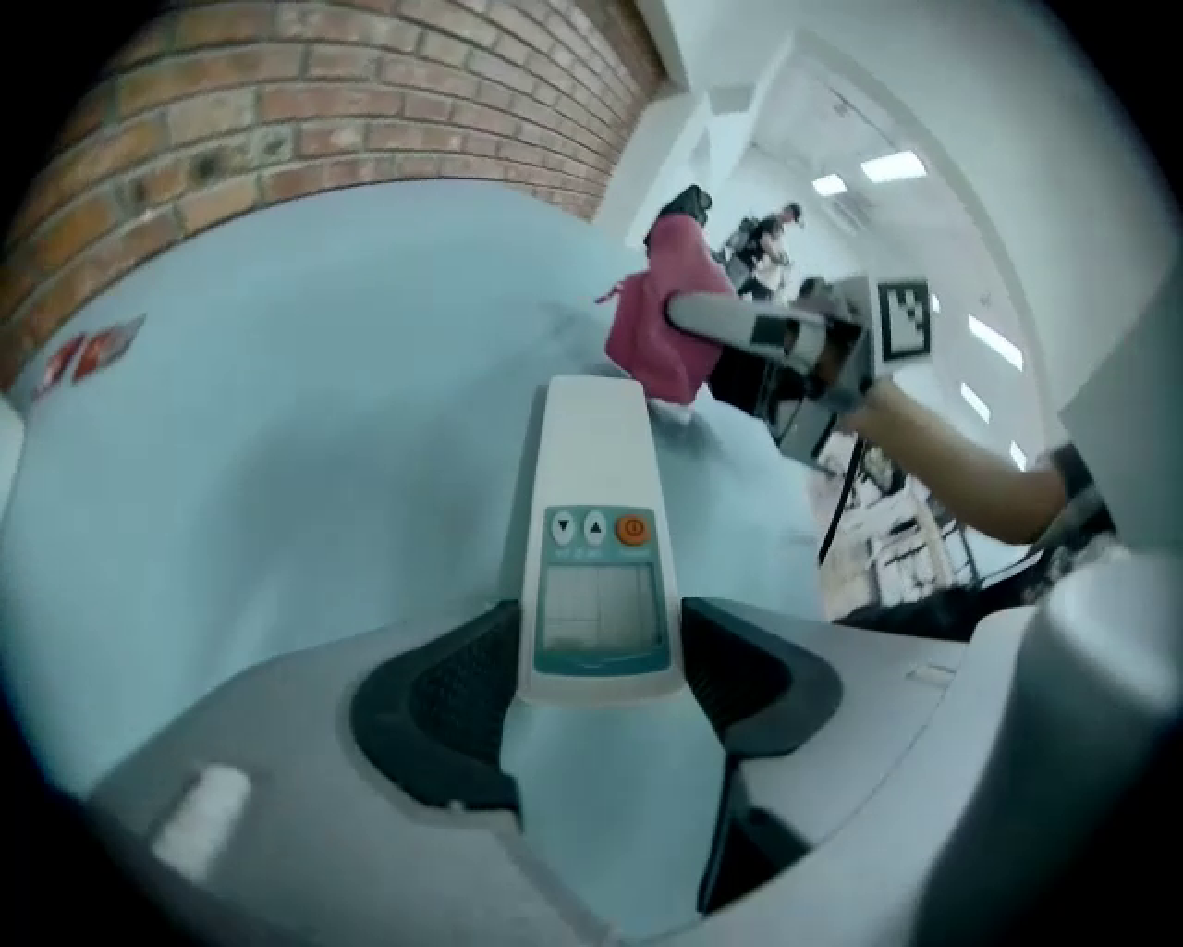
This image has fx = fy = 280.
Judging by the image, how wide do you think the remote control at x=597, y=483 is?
approximately 2.0 inches

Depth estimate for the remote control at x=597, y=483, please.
approximately 4.1 inches

